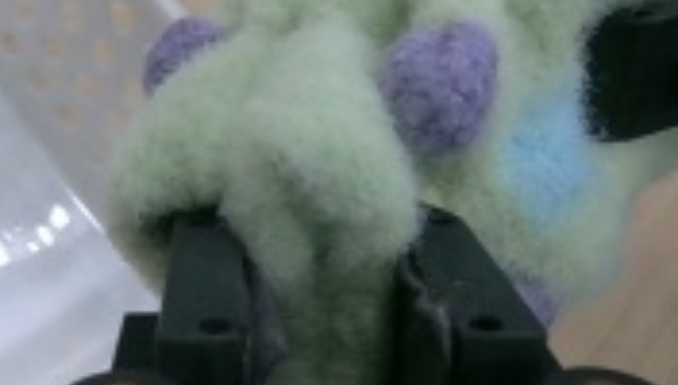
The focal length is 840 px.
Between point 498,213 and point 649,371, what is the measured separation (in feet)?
0.982

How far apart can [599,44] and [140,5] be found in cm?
13.2

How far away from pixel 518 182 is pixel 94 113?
163 mm

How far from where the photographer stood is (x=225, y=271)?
0.261 feet

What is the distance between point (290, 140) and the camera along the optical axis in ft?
0.267

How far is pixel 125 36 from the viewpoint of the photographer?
0.221 meters

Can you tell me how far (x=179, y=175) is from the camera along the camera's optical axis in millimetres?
89

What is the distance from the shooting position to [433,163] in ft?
0.336

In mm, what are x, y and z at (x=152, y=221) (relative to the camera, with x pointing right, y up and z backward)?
(-21, -3, -93)

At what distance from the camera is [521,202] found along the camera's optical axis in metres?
0.112

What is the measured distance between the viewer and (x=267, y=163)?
0.270 ft

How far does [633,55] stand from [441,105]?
0.121 ft

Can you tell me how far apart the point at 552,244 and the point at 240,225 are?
0.050 m

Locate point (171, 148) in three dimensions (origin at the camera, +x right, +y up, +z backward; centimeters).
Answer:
(-1.8, 0.5, -8.9)

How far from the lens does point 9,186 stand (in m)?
0.255

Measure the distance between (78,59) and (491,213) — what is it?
0.164 metres

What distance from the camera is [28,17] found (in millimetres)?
243

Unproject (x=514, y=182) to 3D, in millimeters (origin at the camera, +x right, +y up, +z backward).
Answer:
(22, 1, -112)
